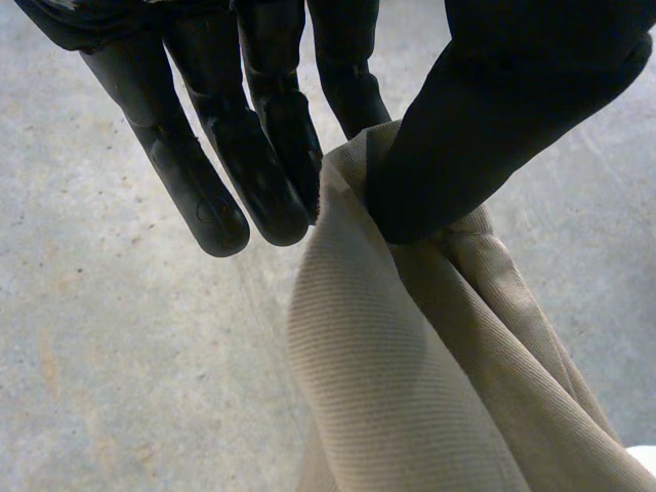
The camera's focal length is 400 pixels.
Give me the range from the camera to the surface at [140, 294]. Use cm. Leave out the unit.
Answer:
72.6
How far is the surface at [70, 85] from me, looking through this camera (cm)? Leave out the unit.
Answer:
83.1
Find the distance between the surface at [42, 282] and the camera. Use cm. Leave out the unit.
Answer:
68.9
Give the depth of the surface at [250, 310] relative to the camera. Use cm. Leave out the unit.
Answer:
77.2
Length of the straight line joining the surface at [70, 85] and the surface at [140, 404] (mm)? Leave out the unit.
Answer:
662
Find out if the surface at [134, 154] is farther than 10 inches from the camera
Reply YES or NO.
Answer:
YES
